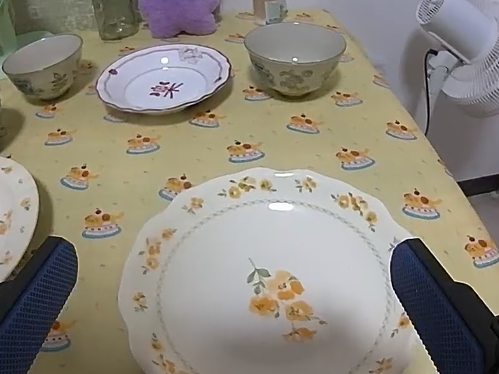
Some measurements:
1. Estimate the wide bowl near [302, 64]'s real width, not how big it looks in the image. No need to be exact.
roughly 10cm
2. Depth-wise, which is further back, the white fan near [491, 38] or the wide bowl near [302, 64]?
the white fan
